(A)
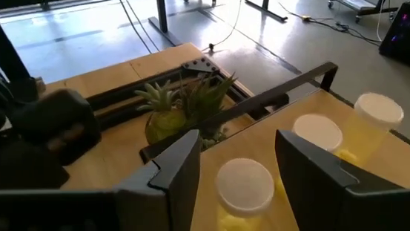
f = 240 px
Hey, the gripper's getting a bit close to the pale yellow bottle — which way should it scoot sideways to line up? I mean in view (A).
Right
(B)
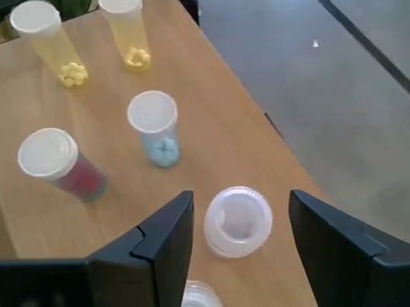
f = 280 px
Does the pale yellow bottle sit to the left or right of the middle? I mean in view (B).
Left
